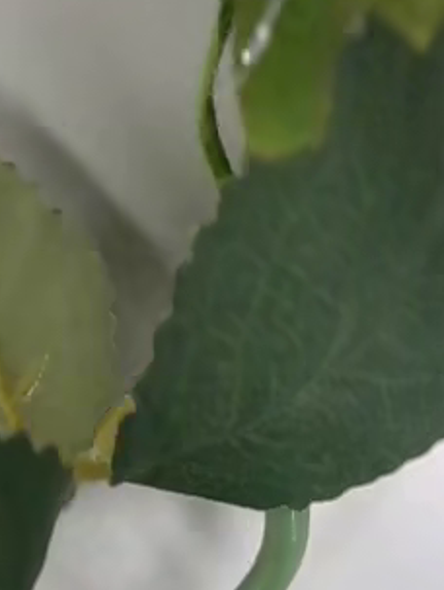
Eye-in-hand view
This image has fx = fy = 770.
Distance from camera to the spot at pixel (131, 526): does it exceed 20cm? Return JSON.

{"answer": false}

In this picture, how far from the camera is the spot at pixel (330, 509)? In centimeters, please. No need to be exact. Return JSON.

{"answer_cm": 10}

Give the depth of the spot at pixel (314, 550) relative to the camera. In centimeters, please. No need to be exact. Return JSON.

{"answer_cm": 11}

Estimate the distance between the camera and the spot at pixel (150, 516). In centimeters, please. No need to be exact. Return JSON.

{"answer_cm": 10}

